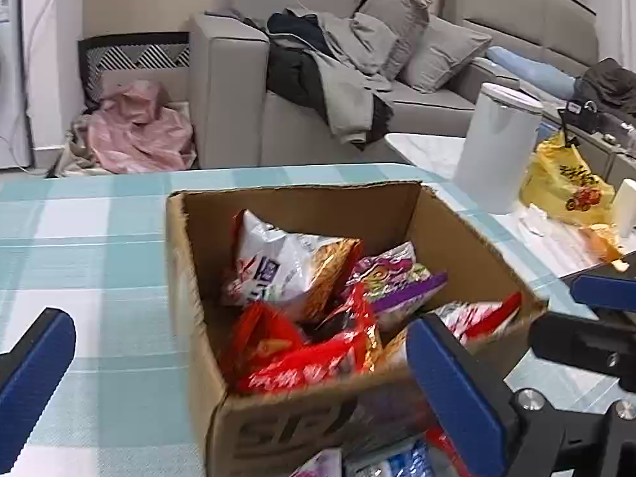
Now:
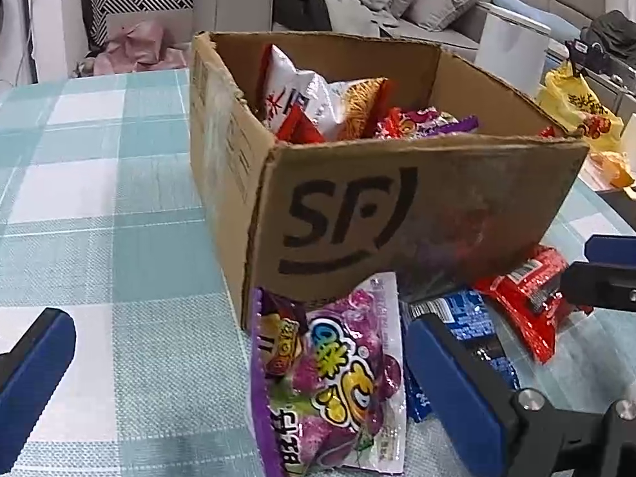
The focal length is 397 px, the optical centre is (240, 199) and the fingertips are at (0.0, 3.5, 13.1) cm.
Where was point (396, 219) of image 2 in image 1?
[340, 421]
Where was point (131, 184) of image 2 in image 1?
[114, 320]
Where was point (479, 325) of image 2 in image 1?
out of view
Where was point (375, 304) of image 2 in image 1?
out of view
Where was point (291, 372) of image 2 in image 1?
out of view
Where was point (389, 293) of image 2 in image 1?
[333, 466]
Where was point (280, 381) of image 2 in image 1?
out of view
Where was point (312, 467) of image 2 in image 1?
out of view
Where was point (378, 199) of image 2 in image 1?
[319, 418]
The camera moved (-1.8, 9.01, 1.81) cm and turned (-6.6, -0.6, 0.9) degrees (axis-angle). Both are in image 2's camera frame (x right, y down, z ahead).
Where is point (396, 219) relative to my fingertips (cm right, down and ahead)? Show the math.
In image 1: (340, 421)
Lens distortion: too large to triangulate
Depth by eye ≈ 18.4 cm
Right of the camera ≈ 7.7 cm
Down from the camera ≈ 1.0 cm
From the fingertips = (right, down, depth) - fingertips = (7.7, 1.0, 18.4) - (0.0, 3.5, 13.1) = (7.7, -2.5, 5.3) cm
Would closing now pinch that exact spot? no
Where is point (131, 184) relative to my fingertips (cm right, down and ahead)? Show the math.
In image 1: (114, 320)
Lens distortion: too large to triangulate
Depth by eye ≈ 34.3 cm
Right of the camera ≈ -9.7 cm
Down from the camera ≈ -1.3 cm
From the fingertips = (right, down, depth) - fingertips = (-9.7, -1.3, 34.3) - (0.0, 3.5, 13.1) = (-9.7, -4.8, 21.2) cm
Would closing now pinch that exact spot? no
